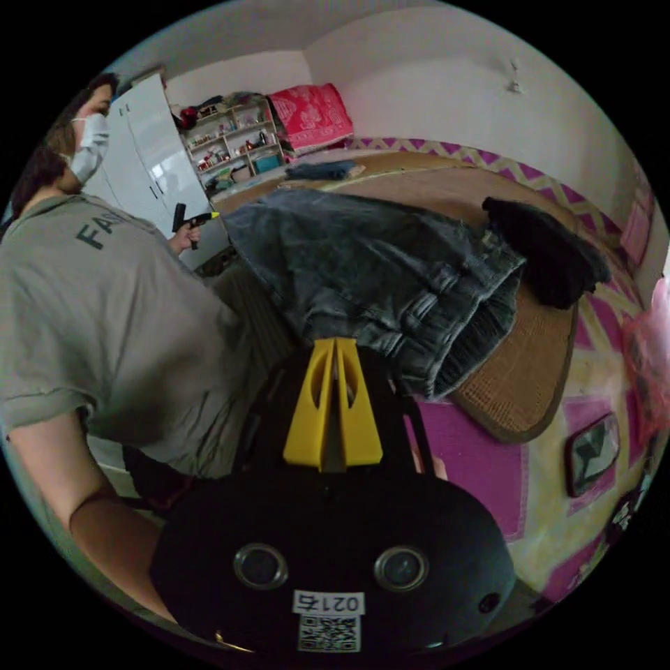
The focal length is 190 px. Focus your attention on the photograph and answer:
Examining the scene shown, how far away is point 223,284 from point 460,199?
1080 mm

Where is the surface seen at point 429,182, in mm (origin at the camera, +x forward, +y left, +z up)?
(734, -482, 787)

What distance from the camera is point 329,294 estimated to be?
13.70 inches

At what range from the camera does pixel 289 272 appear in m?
0.428

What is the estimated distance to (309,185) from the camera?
86.9cm

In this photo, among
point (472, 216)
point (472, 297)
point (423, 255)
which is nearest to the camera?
point (472, 297)

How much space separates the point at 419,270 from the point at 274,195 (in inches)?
37.51

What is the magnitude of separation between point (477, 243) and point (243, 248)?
66.5cm

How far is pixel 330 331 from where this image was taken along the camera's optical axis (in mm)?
300

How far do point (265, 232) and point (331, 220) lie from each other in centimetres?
23.9

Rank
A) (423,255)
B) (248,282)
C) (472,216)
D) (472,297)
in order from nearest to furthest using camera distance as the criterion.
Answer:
(472,297) → (423,255) → (472,216) → (248,282)

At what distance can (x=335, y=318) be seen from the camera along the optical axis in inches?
12.19

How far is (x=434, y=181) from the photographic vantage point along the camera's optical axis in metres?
0.748

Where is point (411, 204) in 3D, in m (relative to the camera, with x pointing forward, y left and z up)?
(0.569, -0.273, 0.473)

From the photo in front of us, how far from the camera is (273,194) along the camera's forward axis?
87.6 cm

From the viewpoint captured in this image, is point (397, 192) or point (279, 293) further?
point (397, 192)

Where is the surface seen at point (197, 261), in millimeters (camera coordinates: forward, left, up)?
(2353, 2021, 1140)

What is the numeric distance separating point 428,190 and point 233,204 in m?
1.180

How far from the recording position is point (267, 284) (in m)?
0.418

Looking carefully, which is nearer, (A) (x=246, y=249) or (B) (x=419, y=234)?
(B) (x=419, y=234)

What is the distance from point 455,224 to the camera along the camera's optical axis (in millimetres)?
390

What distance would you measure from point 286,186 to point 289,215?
0.544m
